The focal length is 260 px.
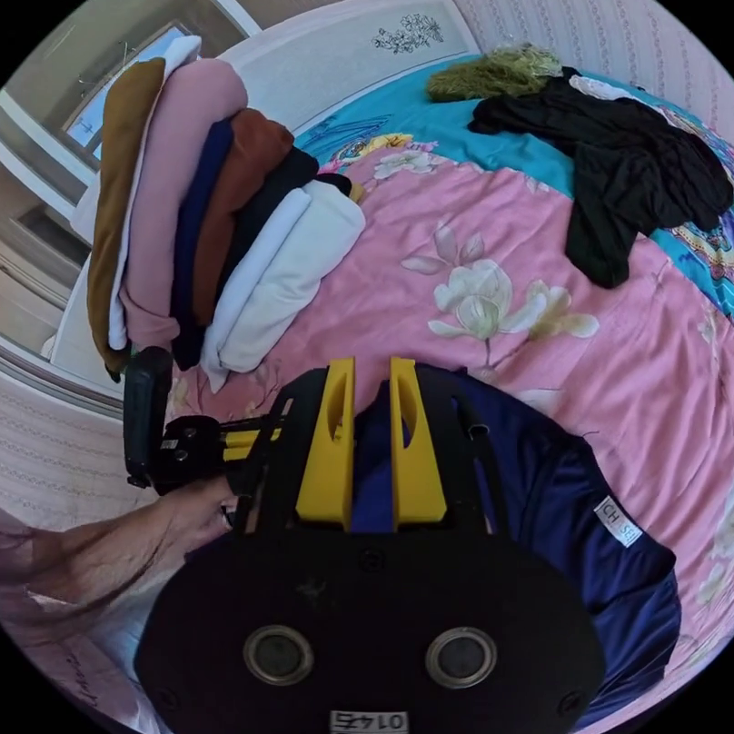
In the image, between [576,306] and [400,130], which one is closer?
[576,306]

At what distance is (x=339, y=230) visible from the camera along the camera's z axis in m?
0.292

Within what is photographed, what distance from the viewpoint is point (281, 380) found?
0.313m

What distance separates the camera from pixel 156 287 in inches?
8.09

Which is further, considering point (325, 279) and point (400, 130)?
point (400, 130)

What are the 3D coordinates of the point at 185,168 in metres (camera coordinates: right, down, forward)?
(-0.173, -0.187, 0.161)

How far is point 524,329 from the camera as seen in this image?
0.208 m

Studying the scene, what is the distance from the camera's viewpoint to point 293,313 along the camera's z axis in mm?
328

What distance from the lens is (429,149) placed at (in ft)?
1.207

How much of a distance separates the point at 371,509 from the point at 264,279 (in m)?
0.282

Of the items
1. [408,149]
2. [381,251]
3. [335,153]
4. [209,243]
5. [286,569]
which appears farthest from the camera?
[335,153]

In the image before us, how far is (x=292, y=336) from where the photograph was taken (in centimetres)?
33.0

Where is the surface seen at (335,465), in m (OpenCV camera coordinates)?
(-0.009, 0.029, 0.072)

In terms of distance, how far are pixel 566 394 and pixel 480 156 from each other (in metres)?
0.388

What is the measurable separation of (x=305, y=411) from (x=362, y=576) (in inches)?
2.29

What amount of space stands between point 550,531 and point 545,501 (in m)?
0.027

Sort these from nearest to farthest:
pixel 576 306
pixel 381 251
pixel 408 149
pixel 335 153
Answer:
pixel 576 306 < pixel 381 251 < pixel 408 149 < pixel 335 153

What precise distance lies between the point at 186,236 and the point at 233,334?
0.139 m

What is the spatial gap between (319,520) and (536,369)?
0.209 metres

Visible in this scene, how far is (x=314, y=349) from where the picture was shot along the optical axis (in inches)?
12.07

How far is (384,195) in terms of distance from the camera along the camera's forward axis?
346 mm

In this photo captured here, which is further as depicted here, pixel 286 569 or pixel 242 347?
pixel 242 347

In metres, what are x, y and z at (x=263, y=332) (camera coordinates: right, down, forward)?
(-0.136, -0.046, 0.321)
